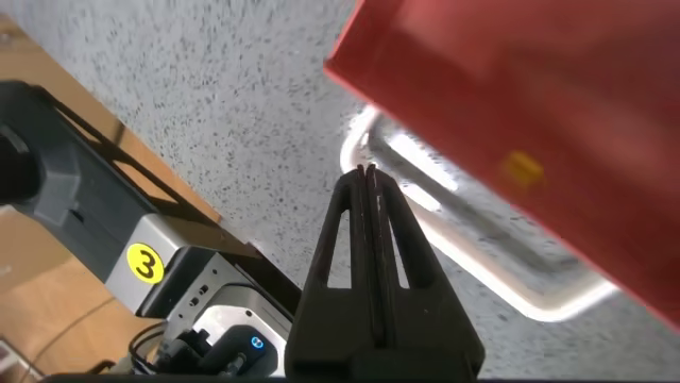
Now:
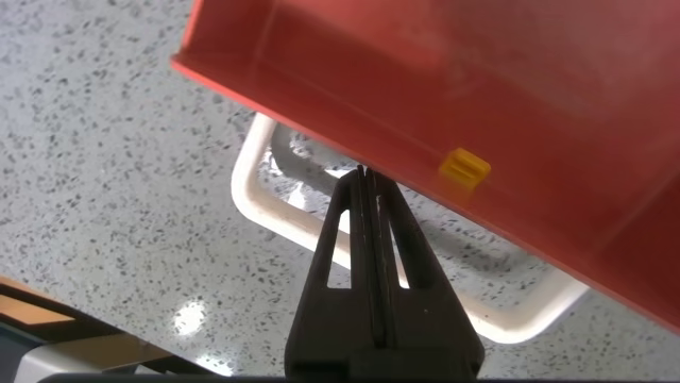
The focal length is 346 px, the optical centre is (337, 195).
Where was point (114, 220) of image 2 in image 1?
[234, 121]
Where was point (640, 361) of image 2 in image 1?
[665, 369]
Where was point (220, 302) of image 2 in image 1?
[296, 208]
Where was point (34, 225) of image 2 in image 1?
[178, 112]
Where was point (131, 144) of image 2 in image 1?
[263, 61]
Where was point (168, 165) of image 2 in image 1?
[286, 84]
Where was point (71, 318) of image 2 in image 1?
[176, 202]
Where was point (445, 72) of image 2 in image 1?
[538, 45]
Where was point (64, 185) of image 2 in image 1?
[206, 85]
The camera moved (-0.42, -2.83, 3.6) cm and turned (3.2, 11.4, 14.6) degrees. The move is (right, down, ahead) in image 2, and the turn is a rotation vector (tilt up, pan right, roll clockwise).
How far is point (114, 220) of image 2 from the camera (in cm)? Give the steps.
Same point in image 1: (234, 121)
Lens distortion: small
Without the rotation = (234, 121) rotated by (-3.2, -11.4, -14.6) degrees = (140, 175)
Shift in y = 175 - 220 = -45 px
Pixels from centre = 175 - 195 = -20 px
Depth = (focal length × move down - pixels from centre × move ahead) / shift = (346 × (-2.83) - (-20) × 3.6) / (-45) = (-979.18 - (-72)) / (-45) = -907.18 / (-45) = 20.2 cm
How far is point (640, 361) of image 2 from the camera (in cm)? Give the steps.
Same point in image 1: (665, 369)
Lens distortion: small
Without the rotation = (665, 369) rotated by (-3.2, -11.4, -14.6) degrees = (588, 295)
Shift in y = 295 - 361 = -66 px
Pixels from centre = 295 - 195 = 100 px
Depth = (focal length × move down - pixels from centre × move ahead) / shift = (346 × (-2.83) - 100 × 3.6) / (-66) = (-979.18 - 360) / (-66) = -1339.18 / (-66) = 20.3 cm
